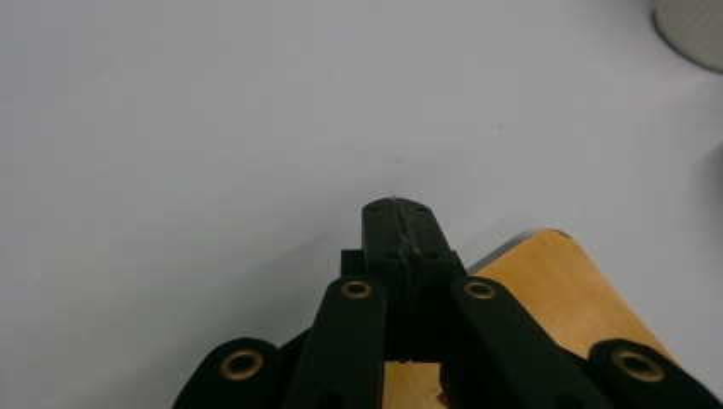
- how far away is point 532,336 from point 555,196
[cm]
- About 15.1 cm, straight-line.
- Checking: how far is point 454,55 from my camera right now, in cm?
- The camera is 22.6 cm from point 454,55.
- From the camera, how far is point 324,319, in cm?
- Roughly 6.3 cm.
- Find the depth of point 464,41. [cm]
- 23.4 cm from the camera.
